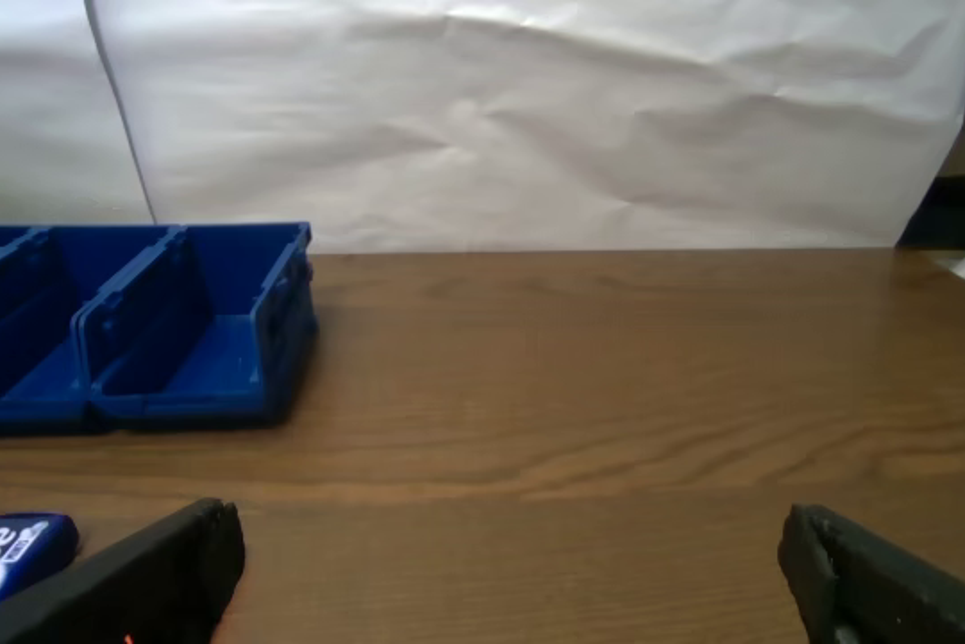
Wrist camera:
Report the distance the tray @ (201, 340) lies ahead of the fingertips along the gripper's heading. Approximately 0.319 meters.
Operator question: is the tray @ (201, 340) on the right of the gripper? no
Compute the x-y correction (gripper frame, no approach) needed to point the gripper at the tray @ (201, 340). Left 0.254 meters, down 0.152 meters.
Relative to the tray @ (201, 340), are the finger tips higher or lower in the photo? Lower.
